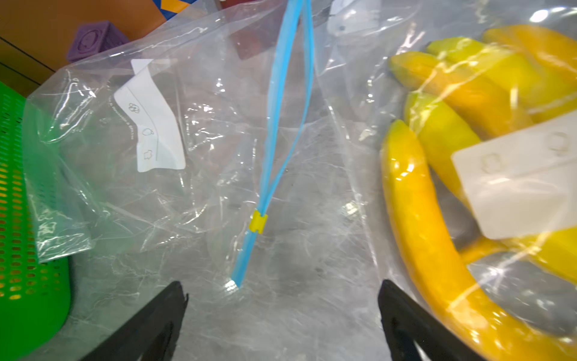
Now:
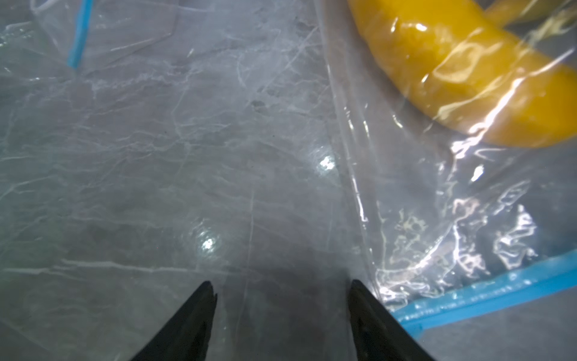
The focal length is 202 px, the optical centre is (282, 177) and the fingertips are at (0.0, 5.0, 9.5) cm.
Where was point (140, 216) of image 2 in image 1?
[244, 340]
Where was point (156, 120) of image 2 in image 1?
[254, 273]
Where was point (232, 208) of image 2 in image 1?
[303, 343]
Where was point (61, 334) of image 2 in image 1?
out of view
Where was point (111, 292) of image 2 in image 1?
out of view
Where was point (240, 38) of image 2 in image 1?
[306, 222]
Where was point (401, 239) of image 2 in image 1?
out of view
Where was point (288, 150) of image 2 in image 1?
[339, 307]
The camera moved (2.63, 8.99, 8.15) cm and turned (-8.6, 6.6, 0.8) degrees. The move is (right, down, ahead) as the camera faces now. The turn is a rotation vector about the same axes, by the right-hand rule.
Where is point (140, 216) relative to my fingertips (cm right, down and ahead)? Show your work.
Match in image 1: (244, 340)
Lens distortion: small
With the camera's turn undone = (244, 340) rotated by (8.6, -6.6, -0.8) degrees = (226, 299)
Shift in x = 226 − 140 = 86 px
Pixels from centre = 226 − 282 = -56 px
Depth = (focal length × move right − pixels from centre × move ahead) ÷ shift = (202 × 2.63 − (-56) × 8.15) ÷ 86 = (531.26 − (-456.4)) ÷ 86 = 987.66 ÷ 86 = 11.5 cm
Right of the camera = (x − centre x) × depth ÷ focal length = (140 − 282) × 11.5 ÷ 202 = -8.1 cm
Down from the camera = (y − centre y) × depth ÷ focal length = (216 − 177) × 11.5 ÷ 202 = 2.2 cm
Offset = (right, down, depth) − fingertips = (-8.1, 2.2, 11.5) − (0.0, 5.0, 9.5) = (-8.1, -2.8, 2.0) cm
Between the fingers? no
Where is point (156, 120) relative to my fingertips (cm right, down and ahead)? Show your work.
Match in image 1: (254, 273)
Lens distortion: small, but non-square pixels can throw off triangulation
Depth ≈ 12.2 cm
Right of the camera ≈ -7.6 cm
Down from the camera ≈ -3.2 cm
Offset = (right, down, depth) − fingertips = (-7.6, -3.2, 12.2) − (0.0, 5.0, 9.5) = (-7.6, -8.2, 2.7) cm
Between the fingers? no
